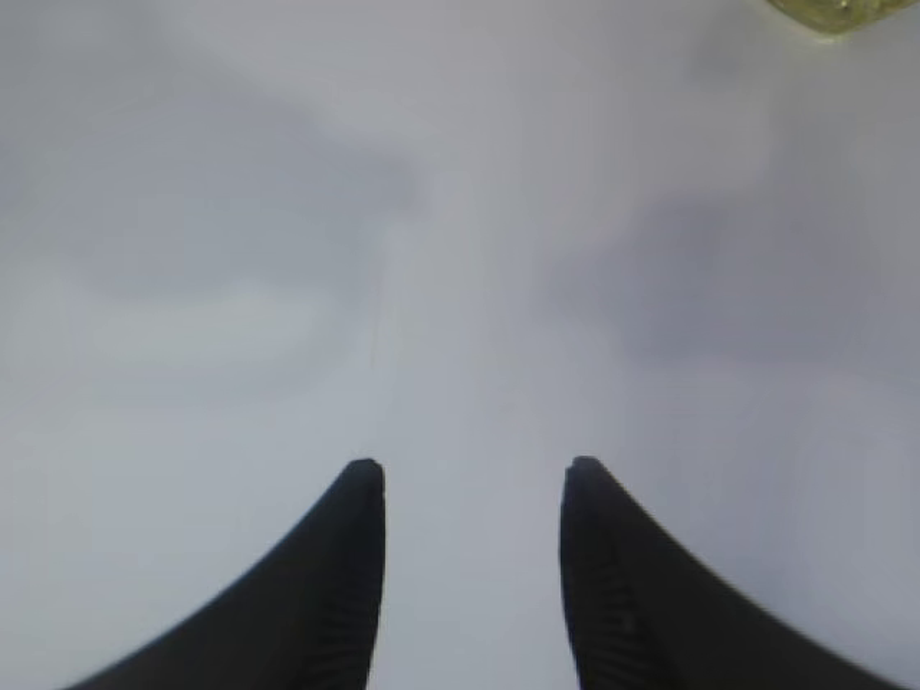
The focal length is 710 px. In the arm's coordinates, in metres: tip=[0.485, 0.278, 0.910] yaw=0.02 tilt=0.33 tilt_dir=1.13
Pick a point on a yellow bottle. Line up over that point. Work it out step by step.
Yellow bottle: at (831, 22)
Spot straight below the gripper: (409, 379)
Error right in the image: about 0.162 m
Error up in the image: about 0.137 m
Image right, in the arm's axes = (cos(yaw), sin(yaw)) = (cos(0.02), sin(0.02)) = (1.000, 0.020)
Image up, in the arm's axes = (-sin(yaw), cos(yaw)) = (-0.020, 1.000)
Move = error right * image right + error up * image up = 0.162 * (1.000, 0.020) + 0.137 * (-0.020, 1.000) = (0.159, 0.140) m
New position = tip + move = (0.485, 0.278) + (0.159, 0.140) = (0.644, 0.418) m
Length of the move = sqrt(0.159^2 + 0.140^2) = 0.212 m
Lined up already (within 0.02 m)? 0.212 >= 0.02, so no
